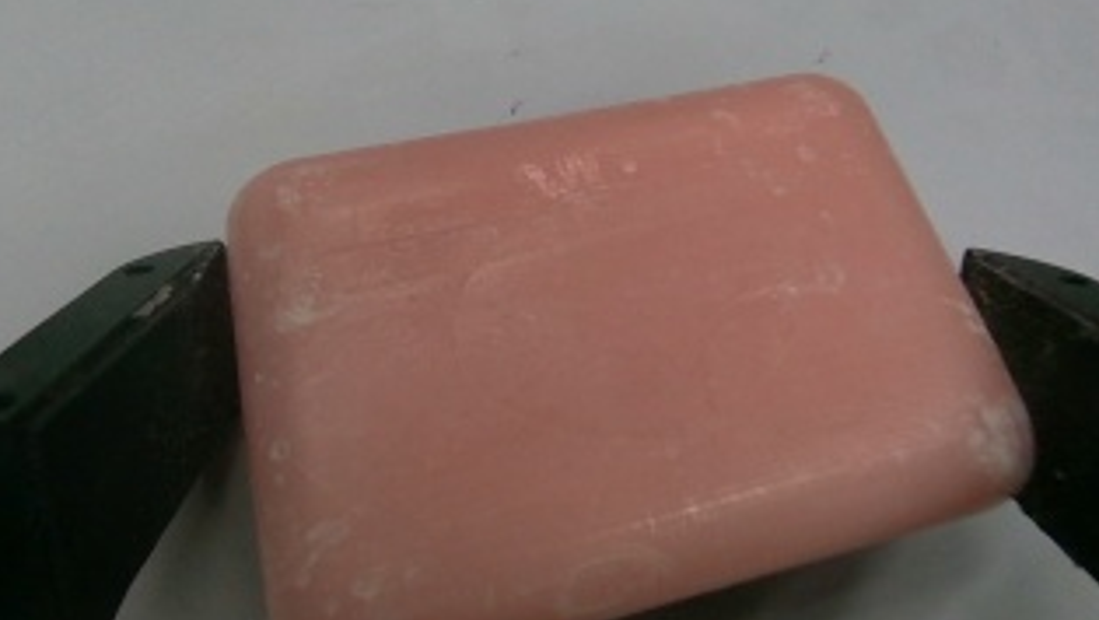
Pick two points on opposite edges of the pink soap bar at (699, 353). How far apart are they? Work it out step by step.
Real size ≈ 7.4 cm
Endpoints: (247, 430), (972, 307)
Apparent size = sqrt((972 - 247)^2 + (430 - 307)^2) = 735 px
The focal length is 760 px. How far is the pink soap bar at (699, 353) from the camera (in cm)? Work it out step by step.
Distance = focal length * real size / apparent size = 760 * 7.4 / 735 = 7.7 cm
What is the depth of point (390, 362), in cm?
7.2
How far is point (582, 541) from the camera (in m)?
0.068
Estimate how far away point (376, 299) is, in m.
0.075
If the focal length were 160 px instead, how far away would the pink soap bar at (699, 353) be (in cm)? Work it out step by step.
Distance = focal length * real size / apparent size = 160 * 7.4 / 735 = 1.6 cm
